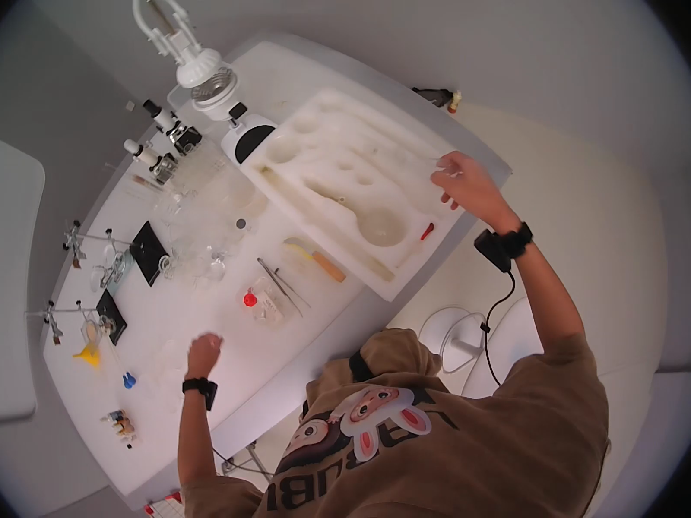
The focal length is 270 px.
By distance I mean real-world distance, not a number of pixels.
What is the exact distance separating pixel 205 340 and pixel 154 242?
0.437 meters

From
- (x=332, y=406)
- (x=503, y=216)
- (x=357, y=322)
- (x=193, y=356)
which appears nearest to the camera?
(x=503, y=216)

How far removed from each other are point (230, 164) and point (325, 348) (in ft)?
1.891

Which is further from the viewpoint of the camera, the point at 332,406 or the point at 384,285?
the point at 384,285

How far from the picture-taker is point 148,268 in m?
0.690

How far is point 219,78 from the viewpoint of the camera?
1.430 ft

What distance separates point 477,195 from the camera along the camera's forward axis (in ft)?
1.070

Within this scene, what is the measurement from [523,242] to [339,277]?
43.2 centimetres

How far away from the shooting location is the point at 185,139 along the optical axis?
641 mm

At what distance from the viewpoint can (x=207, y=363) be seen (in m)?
0.469

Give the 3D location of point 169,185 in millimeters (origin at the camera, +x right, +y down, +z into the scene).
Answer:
(-541, -228, 664)

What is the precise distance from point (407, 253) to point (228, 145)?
1.994 ft

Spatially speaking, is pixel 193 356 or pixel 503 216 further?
pixel 193 356

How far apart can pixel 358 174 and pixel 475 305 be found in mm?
1166

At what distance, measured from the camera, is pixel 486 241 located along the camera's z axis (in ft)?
1.164

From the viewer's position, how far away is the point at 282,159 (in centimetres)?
53.8

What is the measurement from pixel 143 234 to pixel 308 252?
586 millimetres

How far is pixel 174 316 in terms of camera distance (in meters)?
0.652

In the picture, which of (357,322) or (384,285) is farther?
(357,322)

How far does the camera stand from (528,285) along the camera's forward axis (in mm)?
313

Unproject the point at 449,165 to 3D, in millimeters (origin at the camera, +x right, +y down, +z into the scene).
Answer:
(170, -150, 387)

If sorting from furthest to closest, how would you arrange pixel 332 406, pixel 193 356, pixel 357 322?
pixel 357 322 → pixel 193 356 → pixel 332 406

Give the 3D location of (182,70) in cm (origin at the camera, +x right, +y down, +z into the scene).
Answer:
(-31.1, -37.0, 34.2)
